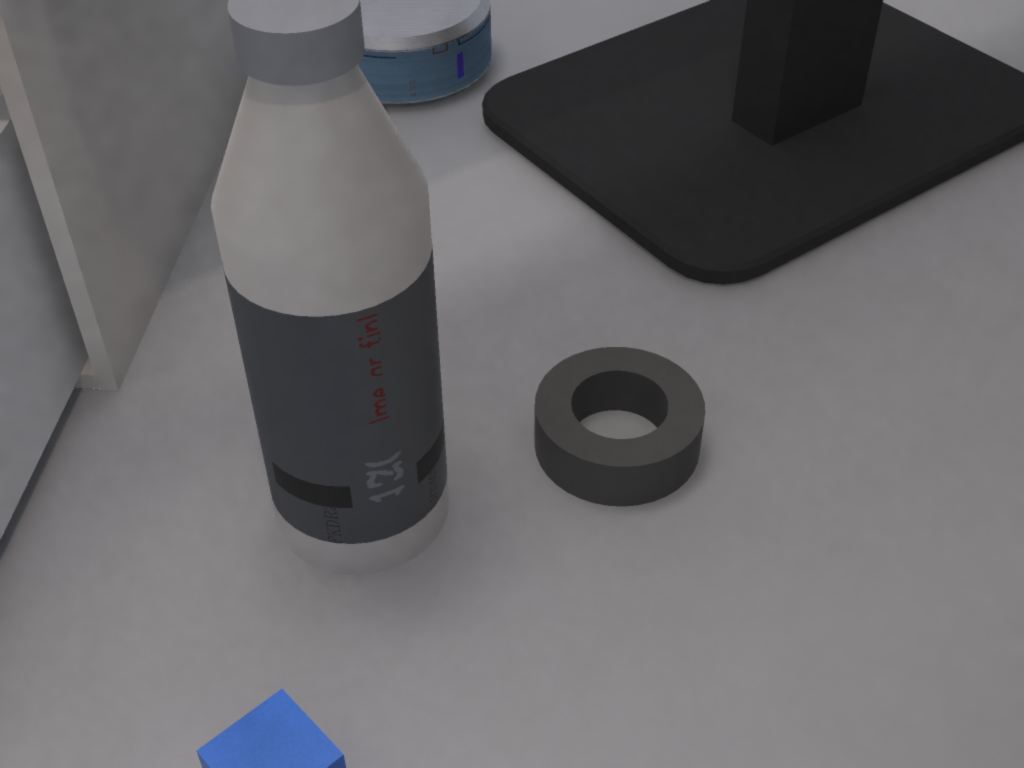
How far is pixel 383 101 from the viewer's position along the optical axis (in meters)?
0.579

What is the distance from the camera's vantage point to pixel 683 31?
61.3cm

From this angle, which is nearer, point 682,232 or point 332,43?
point 332,43

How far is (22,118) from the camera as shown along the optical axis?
373 mm

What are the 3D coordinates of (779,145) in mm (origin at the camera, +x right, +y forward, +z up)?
(114, 541, 102)

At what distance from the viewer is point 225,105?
555mm

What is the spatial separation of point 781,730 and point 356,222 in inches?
7.12

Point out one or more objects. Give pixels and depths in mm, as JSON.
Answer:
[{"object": "bottle", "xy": [332, 291], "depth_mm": 312}]

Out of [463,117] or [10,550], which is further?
[463,117]

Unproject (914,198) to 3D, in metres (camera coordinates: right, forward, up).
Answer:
(0.168, 0.529, 0.078)

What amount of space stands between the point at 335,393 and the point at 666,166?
0.796 feet

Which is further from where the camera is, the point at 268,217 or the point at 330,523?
the point at 330,523

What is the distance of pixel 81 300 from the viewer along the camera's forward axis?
42.1 cm

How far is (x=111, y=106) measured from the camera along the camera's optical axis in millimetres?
429

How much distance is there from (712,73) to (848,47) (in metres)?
0.071

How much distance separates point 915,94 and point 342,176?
1.175 feet

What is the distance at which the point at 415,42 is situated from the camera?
0.561 meters

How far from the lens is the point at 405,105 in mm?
583
